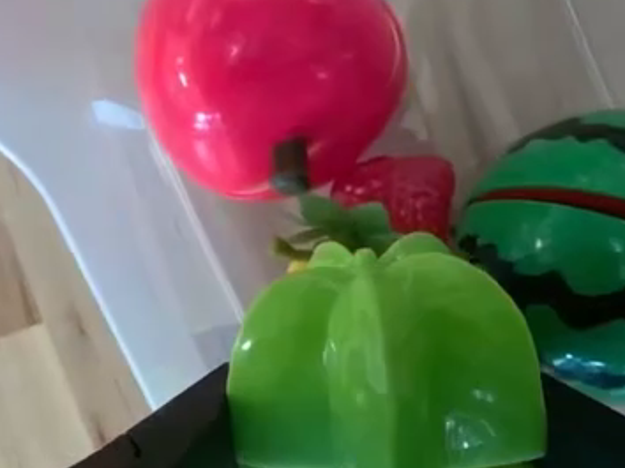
Treating the picture as a map oriented with north at the top, which is further south: the red pepper at (267, 75) or the watermelon at (615, 251)?
Answer: the watermelon
If a crop mistakenly cut the watermelon at (615, 251) out of the photo, which half was kept, left or right?
Answer: left
Held up as a printed transparency and seen from its reverse side, which side of the red pepper at (267, 75) would the watermelon at (615, 251) be on, right or left?
Answer: left
Would nudging the tiny strawberry at (398, 193) rightward in the camera's view give it more room from the red pepper at (267, 75)?
Answer: yes
